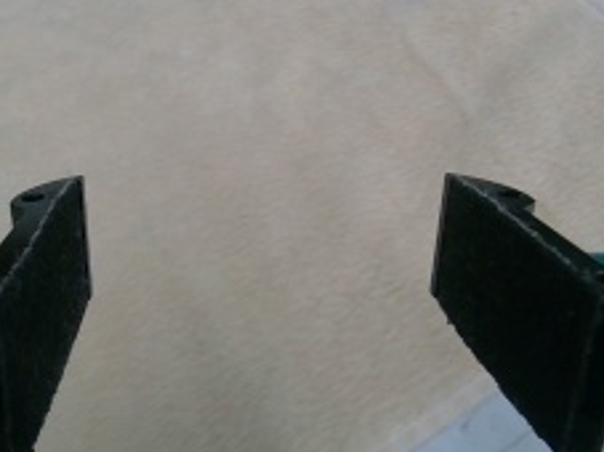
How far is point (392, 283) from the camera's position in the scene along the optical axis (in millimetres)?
193

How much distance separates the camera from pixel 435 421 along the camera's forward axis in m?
0.172

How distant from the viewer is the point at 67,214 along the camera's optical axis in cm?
9.4

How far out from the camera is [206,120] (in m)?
0.220

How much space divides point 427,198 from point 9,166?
151 mm

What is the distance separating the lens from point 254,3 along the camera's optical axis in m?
0.261

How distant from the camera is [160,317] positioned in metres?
0.176

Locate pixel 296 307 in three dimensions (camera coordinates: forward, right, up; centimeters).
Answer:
(18.4, -0.2, -2.5)

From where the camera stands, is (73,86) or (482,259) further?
(73,86)

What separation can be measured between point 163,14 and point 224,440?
0.184 m

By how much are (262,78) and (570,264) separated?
0.176 metres

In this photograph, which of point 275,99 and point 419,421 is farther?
point 275,99

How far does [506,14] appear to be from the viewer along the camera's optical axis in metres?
0.273

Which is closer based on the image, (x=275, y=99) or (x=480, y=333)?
(x=480, y=333)

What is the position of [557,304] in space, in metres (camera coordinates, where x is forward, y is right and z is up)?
(0.082, 0.032, -0.010)

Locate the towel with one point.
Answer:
(198, 46)

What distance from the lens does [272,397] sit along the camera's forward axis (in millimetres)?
168
